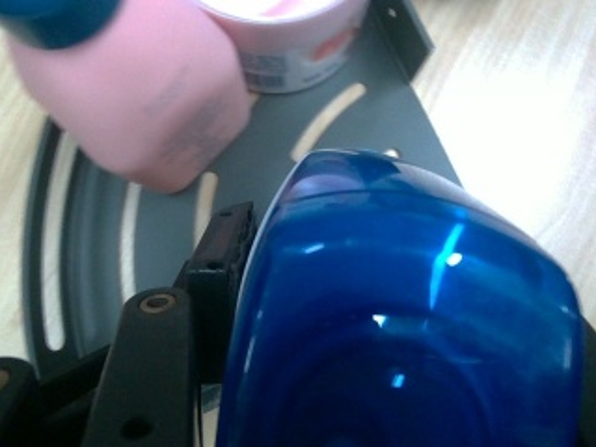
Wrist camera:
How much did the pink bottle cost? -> The photo doesn't show a price, so I can't tell what the bottle cost.
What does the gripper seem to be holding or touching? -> A shiny blue object.
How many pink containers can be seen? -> There are two pink containers in view.
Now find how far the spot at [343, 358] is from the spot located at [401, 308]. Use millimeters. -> Roughly 12 mm
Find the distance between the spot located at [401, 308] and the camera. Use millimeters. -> Roughly 62 mm
